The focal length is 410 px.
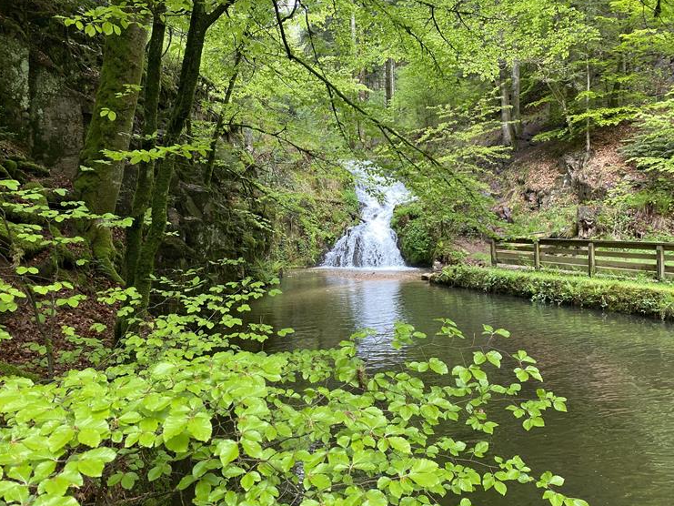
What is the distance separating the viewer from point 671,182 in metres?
12.8

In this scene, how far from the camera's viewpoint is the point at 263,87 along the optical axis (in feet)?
26.3

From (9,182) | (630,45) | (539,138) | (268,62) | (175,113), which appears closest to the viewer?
(9,182)

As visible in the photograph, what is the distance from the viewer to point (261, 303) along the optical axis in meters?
12.1

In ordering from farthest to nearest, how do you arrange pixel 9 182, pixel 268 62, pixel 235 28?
pixel 268 62, pixel 235 28, pixel 9 182

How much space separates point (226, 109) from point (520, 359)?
24.3ft

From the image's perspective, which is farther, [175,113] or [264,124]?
[264,124]

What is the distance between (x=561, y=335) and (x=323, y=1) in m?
6.86

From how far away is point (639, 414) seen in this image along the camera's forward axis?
15.1 feet

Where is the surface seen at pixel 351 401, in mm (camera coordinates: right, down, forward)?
(62, 636, 1781)

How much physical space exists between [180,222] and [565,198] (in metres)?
14.8

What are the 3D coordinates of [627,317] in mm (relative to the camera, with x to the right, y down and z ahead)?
(6065, 1338, 8621)

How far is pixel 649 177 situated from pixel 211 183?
1390 cm

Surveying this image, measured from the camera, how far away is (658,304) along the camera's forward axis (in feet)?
26.9

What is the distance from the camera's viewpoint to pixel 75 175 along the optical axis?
6.19 metres

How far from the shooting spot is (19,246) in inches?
175

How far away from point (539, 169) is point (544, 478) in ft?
62.4

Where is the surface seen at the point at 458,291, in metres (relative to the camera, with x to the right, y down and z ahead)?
(3.75, 1.18, 12.72)

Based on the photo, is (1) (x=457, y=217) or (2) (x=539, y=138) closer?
(1) (x=457, y=217)

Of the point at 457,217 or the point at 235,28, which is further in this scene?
the point at 235,28

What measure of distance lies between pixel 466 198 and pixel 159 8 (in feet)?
9.82

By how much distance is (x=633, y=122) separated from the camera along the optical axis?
15.5m

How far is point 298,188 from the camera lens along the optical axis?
2160cm
